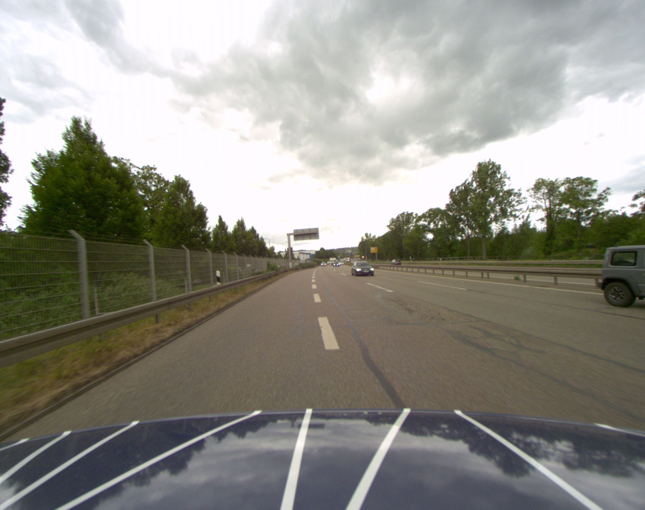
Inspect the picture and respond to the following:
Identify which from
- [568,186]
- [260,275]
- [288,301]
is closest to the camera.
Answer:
[288,301]

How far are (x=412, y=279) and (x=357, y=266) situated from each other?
9216 mm

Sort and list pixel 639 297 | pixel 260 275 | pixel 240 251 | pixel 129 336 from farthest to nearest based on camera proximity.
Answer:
pixel 240 251
pixel 260 275
pixel 639 297
pixel 129 336

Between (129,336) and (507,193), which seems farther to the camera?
(507,193)

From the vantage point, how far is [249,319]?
8.69 meters

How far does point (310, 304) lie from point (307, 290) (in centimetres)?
563

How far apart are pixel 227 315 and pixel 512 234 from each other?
61.6 meters

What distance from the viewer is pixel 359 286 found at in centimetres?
1745

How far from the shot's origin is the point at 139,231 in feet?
32.0

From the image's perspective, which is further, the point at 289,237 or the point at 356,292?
the point at 289,237

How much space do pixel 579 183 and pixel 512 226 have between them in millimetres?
21426

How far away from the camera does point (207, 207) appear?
1784 cm

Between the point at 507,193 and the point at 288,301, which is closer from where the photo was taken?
the point at 288,301

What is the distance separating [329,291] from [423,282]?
6618 millimetres

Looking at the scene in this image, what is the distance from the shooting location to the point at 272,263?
31582 millimetres

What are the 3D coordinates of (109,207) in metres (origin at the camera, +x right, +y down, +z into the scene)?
(-6.79, -1.50, 8.92)

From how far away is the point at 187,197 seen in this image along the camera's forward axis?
17072 millimetres

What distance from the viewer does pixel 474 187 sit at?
57229 mm

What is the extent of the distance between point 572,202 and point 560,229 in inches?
361

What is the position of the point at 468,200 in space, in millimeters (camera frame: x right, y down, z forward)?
(29905, -11095, 61956)

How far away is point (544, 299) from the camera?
1068 cm

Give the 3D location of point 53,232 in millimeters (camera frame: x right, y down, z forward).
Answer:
(-8197, -673, 8450)

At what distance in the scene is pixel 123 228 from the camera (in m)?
9.28
